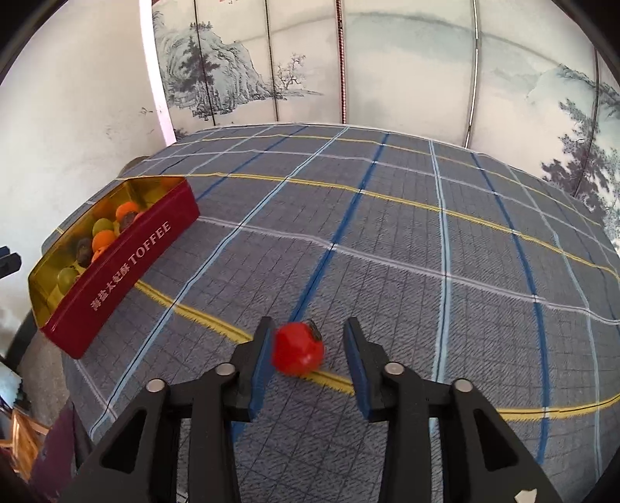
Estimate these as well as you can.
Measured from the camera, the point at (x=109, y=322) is 161 mm away.
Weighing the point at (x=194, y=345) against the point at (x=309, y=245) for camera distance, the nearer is the point at (x=194, y=345).
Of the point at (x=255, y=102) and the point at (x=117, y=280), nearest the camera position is the point at (x=117, y=280).
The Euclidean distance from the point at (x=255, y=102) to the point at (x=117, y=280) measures 1315 mm.
